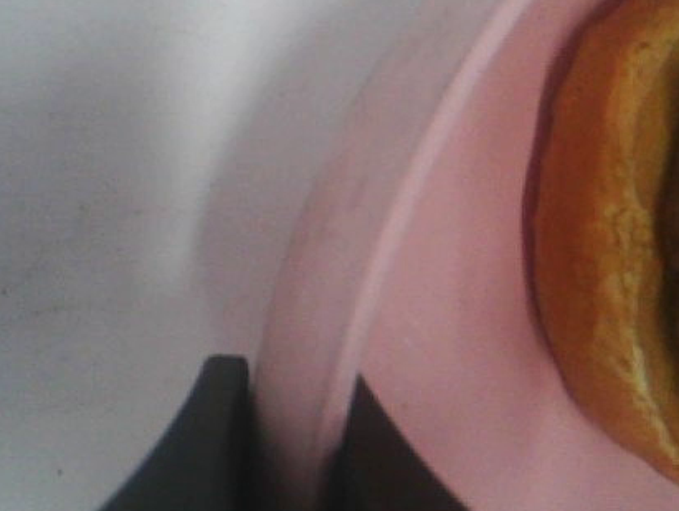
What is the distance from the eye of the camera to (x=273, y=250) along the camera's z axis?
0.575ft

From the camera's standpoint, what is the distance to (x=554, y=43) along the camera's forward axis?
0.14 m

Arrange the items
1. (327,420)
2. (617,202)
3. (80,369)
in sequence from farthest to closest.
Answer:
(80,369) > (617,202) > (327,420)

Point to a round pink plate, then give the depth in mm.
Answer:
(441, 283), 139 mm

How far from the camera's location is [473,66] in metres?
0.09

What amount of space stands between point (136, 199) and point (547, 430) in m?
0.09

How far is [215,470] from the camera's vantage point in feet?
0.28

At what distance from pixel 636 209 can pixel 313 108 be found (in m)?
0.07

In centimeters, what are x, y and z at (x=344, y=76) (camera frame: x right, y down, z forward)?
(0.1, -4.0, 18.4)

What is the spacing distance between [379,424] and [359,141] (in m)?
0.03

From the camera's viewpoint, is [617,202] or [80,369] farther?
[80,369]

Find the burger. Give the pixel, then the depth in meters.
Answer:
[640,215], 0.131 meters

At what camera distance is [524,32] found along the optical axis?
138 millimetres

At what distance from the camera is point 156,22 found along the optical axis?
0.15 metres

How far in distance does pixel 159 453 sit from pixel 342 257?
0.03 meters

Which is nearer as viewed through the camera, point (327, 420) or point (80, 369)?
point (327, 420)

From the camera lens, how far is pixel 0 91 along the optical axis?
0.14 meters

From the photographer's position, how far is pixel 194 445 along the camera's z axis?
90 mm

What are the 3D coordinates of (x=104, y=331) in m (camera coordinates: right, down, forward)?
(-0.044, 0.014, 0.154)
